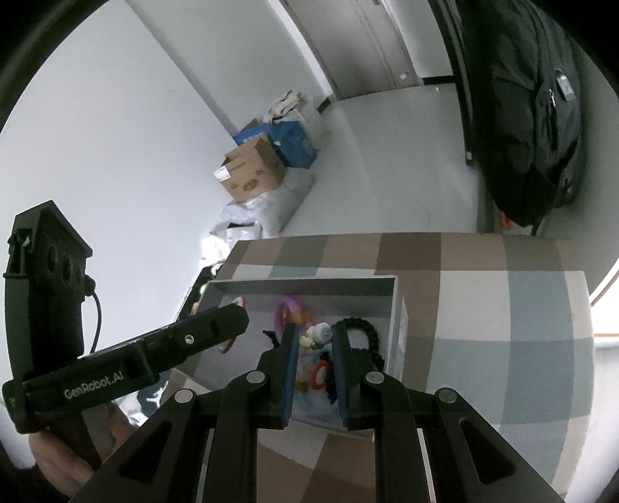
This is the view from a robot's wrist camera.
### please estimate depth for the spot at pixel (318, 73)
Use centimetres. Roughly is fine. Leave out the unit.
174

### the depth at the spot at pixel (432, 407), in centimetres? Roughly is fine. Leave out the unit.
6

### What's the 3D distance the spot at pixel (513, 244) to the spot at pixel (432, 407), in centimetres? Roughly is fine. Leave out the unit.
19

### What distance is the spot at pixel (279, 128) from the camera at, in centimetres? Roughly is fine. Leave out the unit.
110

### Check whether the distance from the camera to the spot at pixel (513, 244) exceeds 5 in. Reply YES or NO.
YES

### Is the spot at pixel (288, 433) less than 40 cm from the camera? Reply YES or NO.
YES

